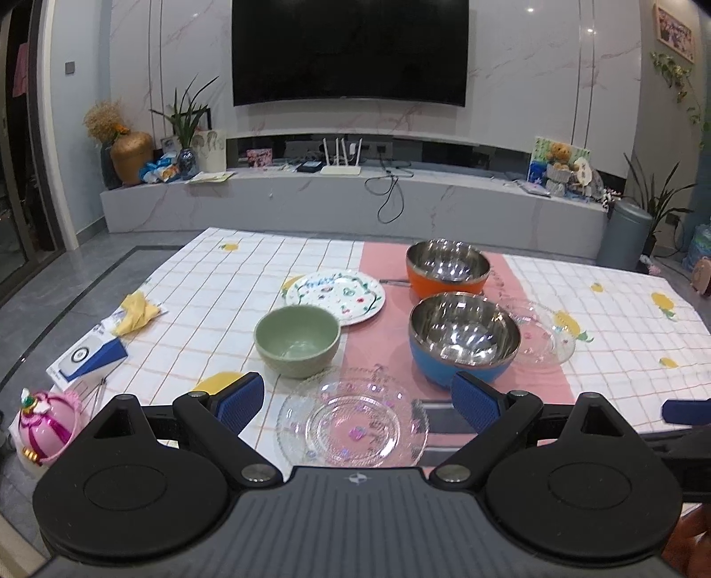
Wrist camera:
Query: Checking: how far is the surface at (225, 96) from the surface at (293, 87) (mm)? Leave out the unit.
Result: 448
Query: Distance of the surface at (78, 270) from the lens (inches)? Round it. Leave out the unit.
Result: 57
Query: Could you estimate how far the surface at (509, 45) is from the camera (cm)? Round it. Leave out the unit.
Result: 123
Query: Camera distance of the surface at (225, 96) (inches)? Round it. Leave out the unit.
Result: 61
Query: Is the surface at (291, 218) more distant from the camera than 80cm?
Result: yes
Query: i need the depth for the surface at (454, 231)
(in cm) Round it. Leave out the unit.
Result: 163
